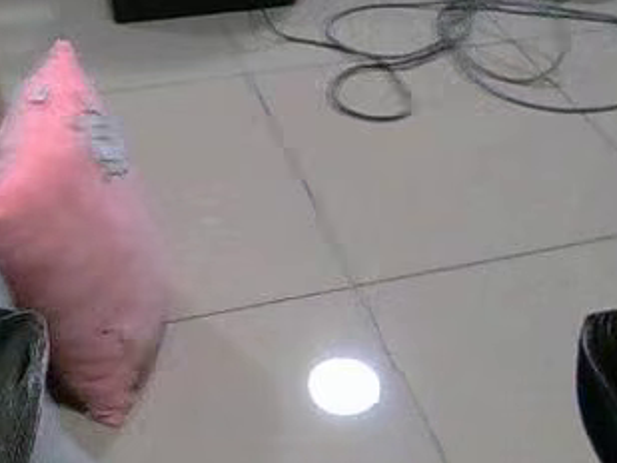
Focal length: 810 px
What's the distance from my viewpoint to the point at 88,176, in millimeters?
Its depth is about 788 millimeters.
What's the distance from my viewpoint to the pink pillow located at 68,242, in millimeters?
Its depth is about 758 millimeters.
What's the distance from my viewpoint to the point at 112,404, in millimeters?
Its depth is about 896 millimeters.
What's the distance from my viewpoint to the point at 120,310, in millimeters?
Its depth is about 850 millimeters.
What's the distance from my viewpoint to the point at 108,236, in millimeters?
Its depth is about 815 millimeters.
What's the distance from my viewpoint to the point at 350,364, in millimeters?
Its depth is about 1027 millimeters.
